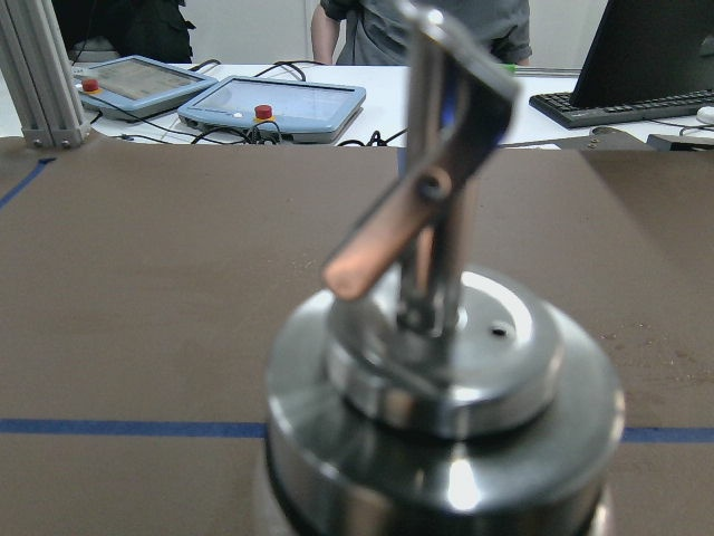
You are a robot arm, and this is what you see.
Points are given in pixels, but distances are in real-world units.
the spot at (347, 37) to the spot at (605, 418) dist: 153.9 centimeters
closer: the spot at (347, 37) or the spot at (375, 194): the spot at (375, 194)
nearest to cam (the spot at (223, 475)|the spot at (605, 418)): the spot at (605, 418)
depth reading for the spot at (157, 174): 55.8 centimeters
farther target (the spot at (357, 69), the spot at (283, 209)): the spot at (357, 69)
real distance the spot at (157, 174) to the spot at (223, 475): 37.8 centimeters
